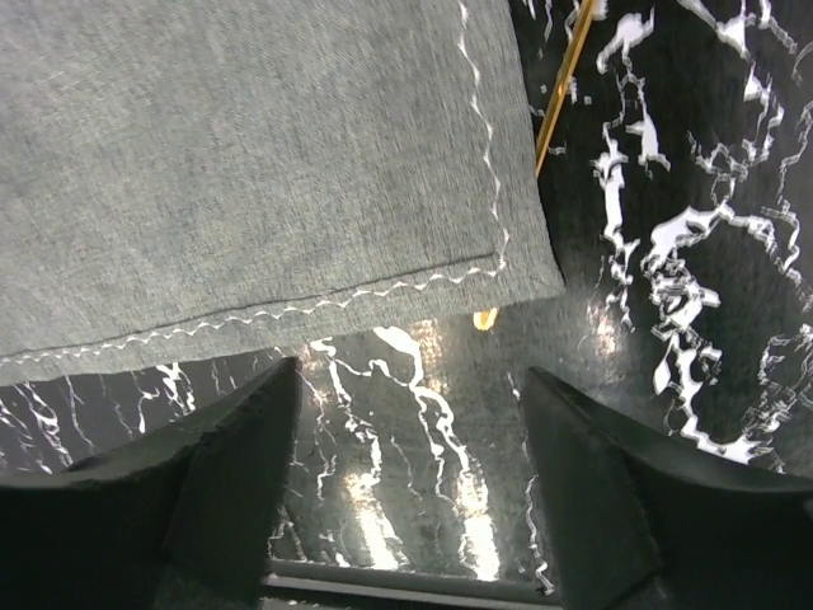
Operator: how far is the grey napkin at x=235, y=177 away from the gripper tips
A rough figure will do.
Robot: That's about 17 cm.
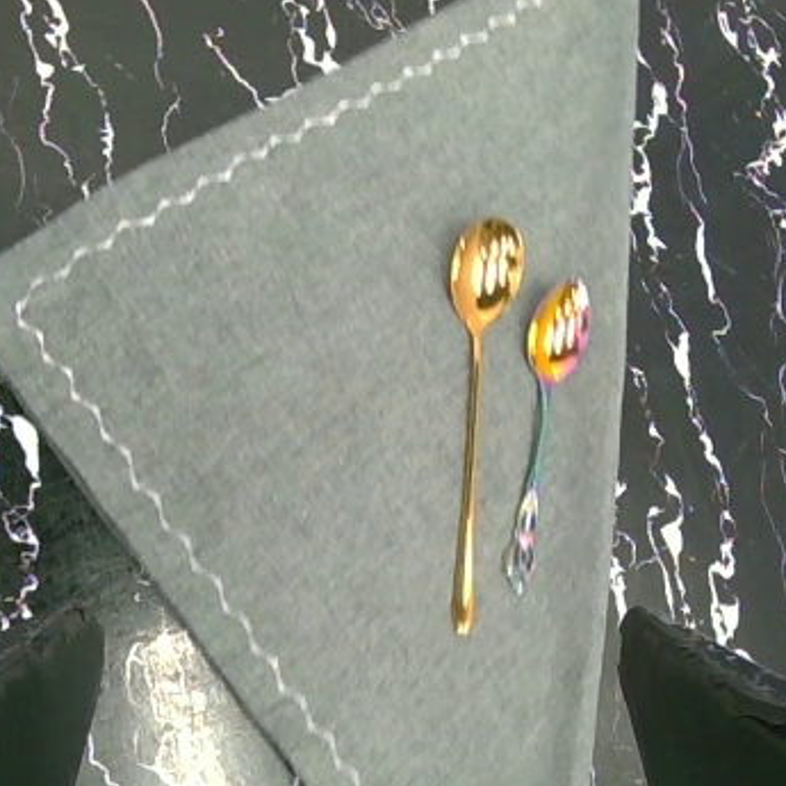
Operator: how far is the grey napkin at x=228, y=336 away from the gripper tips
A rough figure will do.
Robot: That's about 28 cm.
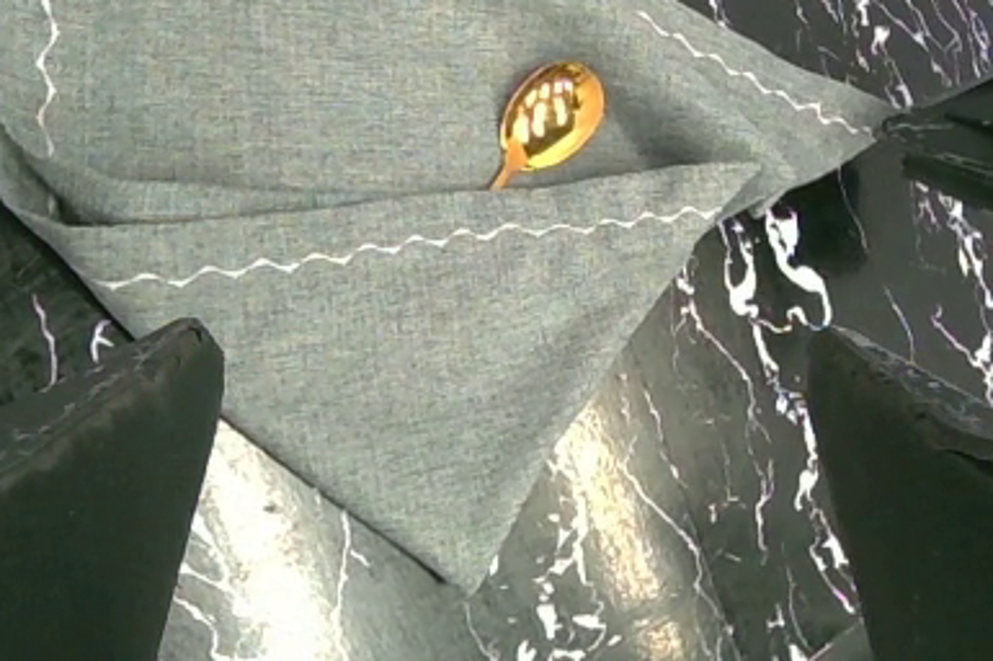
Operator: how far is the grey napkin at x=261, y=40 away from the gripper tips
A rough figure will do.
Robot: That's about 30 cm.
